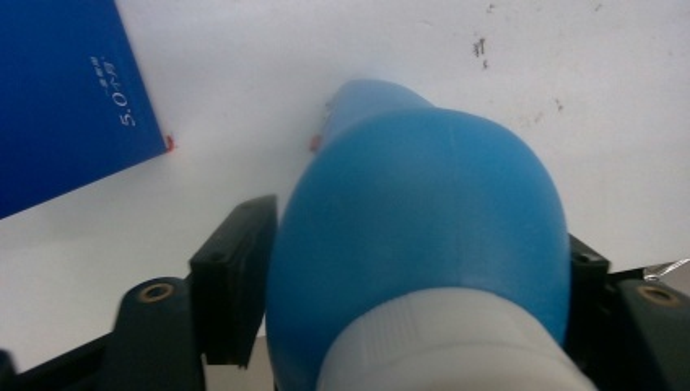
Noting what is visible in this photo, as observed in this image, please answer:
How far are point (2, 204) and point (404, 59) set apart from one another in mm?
183

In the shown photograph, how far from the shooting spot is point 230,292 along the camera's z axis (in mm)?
71

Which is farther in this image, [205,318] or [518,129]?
[518,129]

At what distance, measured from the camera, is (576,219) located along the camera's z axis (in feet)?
0.749

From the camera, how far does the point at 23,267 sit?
0.236 m

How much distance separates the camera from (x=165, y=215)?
0.737 feet

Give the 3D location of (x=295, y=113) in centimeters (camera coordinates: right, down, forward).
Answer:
(-2.9, -4.8, 20.6)

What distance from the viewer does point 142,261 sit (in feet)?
0.770

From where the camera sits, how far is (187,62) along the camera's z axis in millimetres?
196

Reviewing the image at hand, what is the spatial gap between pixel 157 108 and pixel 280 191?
8.6 centimetres

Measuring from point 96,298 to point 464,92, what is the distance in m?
0.278

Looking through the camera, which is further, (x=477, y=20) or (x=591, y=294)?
(x=477, y=20)

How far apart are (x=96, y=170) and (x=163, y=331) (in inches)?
4.96

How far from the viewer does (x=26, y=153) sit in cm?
12.0

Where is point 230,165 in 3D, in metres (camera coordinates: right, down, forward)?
(-0.070, -0.019, 0.215)

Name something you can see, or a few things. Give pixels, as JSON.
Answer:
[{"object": "blue plastic bottle", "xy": [415, 237]}]

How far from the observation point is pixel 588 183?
0.221m

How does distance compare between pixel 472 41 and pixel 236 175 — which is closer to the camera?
pixel 472 41
